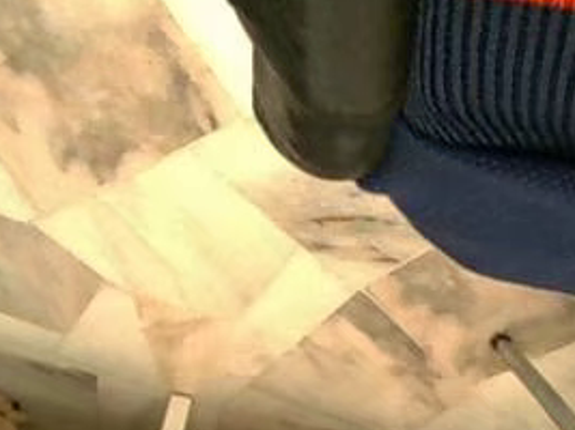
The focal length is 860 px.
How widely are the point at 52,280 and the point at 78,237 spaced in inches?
4.68

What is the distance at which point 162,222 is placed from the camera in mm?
1144

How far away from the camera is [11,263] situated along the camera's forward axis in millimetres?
1255

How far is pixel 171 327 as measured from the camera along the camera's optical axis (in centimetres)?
133.3

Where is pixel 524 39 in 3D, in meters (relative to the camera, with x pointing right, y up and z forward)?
(0.019, 0.014, 0.066)

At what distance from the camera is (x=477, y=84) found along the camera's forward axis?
0.238ft

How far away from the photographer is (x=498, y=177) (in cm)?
8.0

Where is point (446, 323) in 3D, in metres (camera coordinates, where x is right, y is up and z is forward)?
(0.232, -0.157, 1.238)

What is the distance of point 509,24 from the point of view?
6.6 cm

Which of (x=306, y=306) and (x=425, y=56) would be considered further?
(x=306, y=306)

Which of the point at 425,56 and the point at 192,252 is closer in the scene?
the point at 425,56

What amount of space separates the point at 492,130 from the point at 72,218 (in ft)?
3.696

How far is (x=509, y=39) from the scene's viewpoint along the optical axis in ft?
0.220

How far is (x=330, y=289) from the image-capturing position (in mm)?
1210

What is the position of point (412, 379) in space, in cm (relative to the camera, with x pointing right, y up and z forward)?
(19.9, -26.1, 135.9)

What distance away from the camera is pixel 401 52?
0.245ft

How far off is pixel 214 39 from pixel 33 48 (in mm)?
202

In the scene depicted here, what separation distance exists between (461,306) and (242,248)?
12.57 inches

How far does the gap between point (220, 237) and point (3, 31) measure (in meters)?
0.375

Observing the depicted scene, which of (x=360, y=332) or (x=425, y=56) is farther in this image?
(x=360, y=332)
